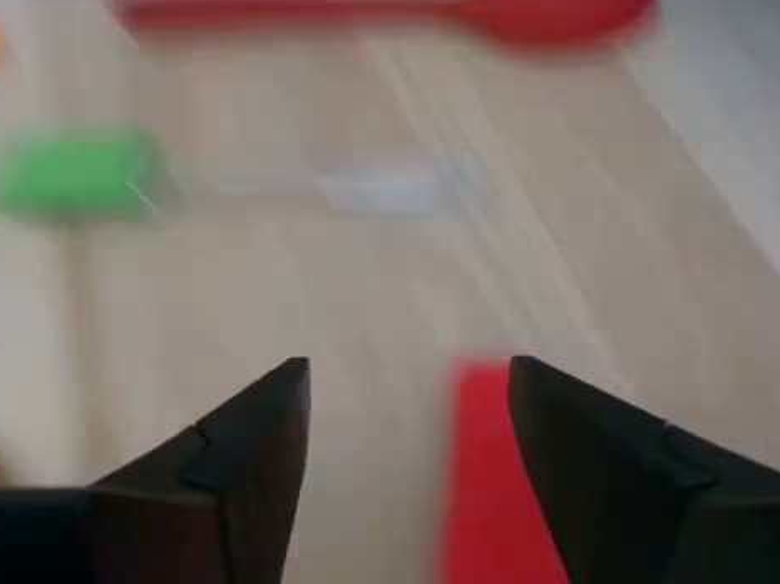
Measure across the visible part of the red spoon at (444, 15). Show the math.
True size ≈ 19.3 cm
Edges: (119, 15), (638, 15)
Size in the image = 638 − 119 = 519 px
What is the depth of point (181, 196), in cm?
18.1
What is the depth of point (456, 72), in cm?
18.0
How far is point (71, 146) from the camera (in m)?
0.190
